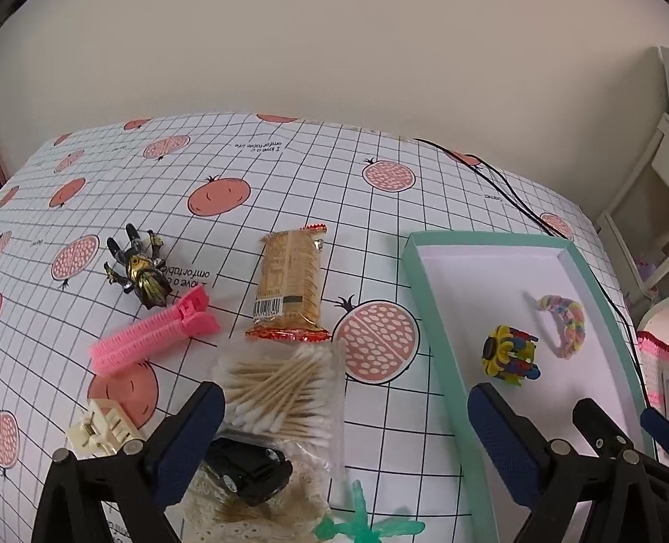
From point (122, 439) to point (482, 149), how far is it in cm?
58.4

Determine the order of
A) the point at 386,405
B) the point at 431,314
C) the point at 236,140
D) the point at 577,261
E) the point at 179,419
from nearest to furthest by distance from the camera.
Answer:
the point at 179,419 < the point at 386,405 < the point at 431,314 < the point at 577,261 < the point at 236,140

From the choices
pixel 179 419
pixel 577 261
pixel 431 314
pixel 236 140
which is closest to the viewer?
pixel 179 419

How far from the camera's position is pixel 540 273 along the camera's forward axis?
0.266 meters

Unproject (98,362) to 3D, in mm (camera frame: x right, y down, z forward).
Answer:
(-168, 58, 151)

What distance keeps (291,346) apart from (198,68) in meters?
0.507

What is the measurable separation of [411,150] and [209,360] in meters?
0.365

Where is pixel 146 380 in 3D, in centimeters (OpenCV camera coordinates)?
(-13.5, 7.4, 16.9)

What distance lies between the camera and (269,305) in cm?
18.7

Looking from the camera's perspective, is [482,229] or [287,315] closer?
[287,315]

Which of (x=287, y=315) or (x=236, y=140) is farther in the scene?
(x=236, y=140)

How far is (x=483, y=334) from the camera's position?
0.214m

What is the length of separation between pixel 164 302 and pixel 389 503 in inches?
7.96

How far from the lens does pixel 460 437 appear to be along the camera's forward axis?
15.6 centimetres

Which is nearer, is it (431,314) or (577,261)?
(431,314)

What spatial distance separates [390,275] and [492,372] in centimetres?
11.5

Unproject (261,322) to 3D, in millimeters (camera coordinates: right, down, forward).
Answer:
(-47, 32, 183)

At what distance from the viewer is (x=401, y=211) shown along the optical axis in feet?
0.978

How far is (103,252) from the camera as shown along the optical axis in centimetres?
23.4

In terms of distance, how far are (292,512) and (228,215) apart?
25.4 centimetres

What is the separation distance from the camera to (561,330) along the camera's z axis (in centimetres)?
22.3

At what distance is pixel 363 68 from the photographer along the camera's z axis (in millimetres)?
372

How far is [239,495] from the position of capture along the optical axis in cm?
10.2
